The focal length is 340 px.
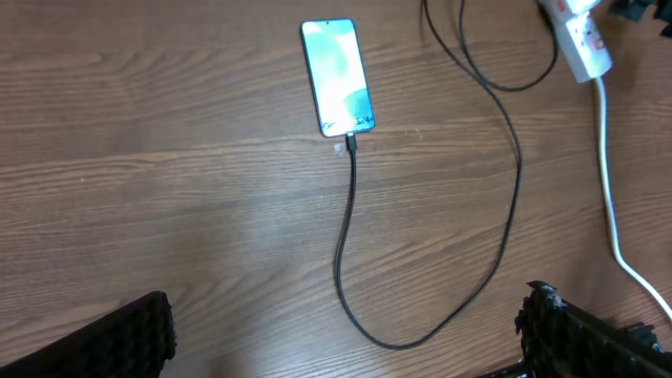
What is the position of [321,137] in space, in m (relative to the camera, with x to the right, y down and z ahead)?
(-0.020, -0.069, 0.452)

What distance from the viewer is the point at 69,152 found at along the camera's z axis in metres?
0.377

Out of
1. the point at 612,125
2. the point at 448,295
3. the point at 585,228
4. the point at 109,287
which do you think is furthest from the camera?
the point at 612,125

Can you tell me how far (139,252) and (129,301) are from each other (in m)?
0.055

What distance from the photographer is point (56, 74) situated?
381 millimetres

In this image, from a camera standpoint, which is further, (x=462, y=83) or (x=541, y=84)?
(x=541, y=84)

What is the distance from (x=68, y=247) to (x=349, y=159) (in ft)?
1.111

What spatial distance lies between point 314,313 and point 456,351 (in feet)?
0.697

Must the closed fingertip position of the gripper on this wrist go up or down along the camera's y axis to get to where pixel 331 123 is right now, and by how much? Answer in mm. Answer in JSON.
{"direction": "up", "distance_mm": 121}

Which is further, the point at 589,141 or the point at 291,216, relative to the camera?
the point at 589,141

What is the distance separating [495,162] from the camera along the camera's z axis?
0.517 m

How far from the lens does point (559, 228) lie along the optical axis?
537 millimetres

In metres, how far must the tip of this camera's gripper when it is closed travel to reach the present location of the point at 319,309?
0.358

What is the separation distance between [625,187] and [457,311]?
38.5 cm

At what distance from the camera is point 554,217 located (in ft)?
1.761

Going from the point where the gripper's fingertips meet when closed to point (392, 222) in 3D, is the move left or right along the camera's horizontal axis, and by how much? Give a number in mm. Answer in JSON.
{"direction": "right", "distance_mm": 77}

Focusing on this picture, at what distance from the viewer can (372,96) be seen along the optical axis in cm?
47.5

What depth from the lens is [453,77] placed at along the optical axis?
1.679 ft

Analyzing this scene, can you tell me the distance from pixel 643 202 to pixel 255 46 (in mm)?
688

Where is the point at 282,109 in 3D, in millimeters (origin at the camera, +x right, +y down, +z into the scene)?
(-69, -104, 442)

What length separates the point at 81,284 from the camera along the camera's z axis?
370 millimetres

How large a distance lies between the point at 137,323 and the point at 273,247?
35.4cm

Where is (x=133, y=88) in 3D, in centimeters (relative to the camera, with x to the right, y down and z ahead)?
(-23.9, -11.9, 40.0)

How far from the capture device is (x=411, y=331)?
46.1 cm

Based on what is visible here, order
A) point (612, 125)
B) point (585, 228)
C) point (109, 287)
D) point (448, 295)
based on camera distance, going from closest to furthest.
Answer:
point (109, 287) < point (448, 295) < point (585, 228) < point (612, 125)

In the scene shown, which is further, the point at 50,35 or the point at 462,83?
the point at 462,83

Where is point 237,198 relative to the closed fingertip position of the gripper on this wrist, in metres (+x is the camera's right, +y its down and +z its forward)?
(-0.120, -0.022, 0.323)
